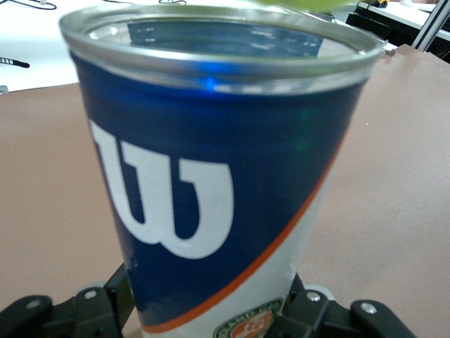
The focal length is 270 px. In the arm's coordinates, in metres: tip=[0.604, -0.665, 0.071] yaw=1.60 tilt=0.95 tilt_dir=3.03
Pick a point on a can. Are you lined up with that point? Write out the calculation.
Can: pixel (211, 176)
Where the gripper would land if it went straight down: (197, 320)
Gap right in the image ≈ -0.013 m, ignoring height (the point only appears right of the landing spot because of the viewpoint)
Gap up in the image ≈ -0.032 m, ignoring height (the point only appears above the landing spot because of the viewpoint)
Image right, in the arm's axes = (cos(yaw), sin(yaw)) = (cos(1.60), sin(1.60)) = (-0.029, 1.000)
Image up, in the arm's axes = (-sin(yaw), cos(yaw)) = (-1.000, -0.029)
Move = gap right × image right + gap up × image up = -0.013 × (-0.029, 1.000) + (-0.032) × (-1.000, -0.029) = (0.032, -0.012) m
Target = tip + move = (0.604, -0.665) + (0.032, -0.012) = (0.636, -0.677) m
Length of the move = √(0.032² + (-0.012)²) = 0.034 m
Lined up (within 0.02 m)? 0.034 ≥ 0.02, so no
